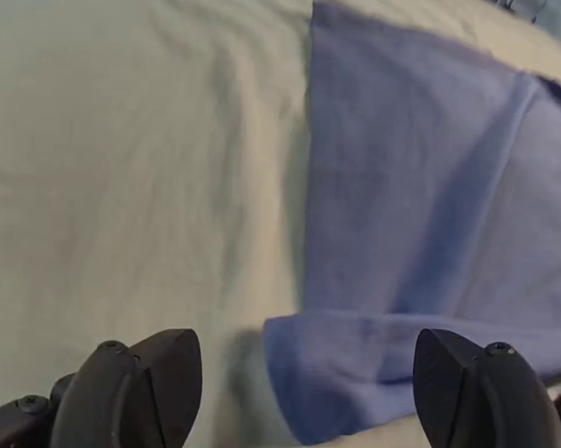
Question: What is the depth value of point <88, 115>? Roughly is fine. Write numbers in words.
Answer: One hundred eighty-eight millimetres

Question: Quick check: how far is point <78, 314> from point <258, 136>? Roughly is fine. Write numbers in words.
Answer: One hundred forty-four millimetres

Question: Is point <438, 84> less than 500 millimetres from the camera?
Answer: Yes

